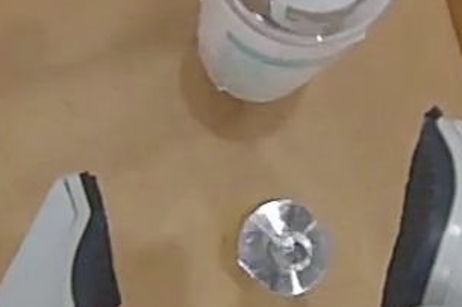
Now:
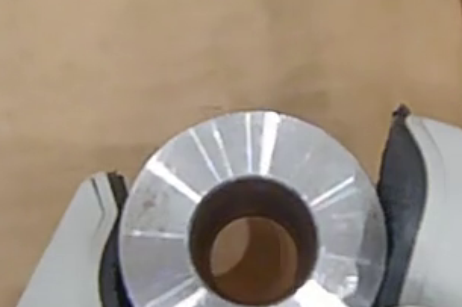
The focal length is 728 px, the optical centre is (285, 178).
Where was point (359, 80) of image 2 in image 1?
out of view
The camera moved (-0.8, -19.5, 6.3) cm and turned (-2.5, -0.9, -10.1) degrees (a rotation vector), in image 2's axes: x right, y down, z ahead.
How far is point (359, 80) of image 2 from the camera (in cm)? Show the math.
Same point in image 1: out of view, so can't triangulate
Depth by eye ≈ 16.5 cm
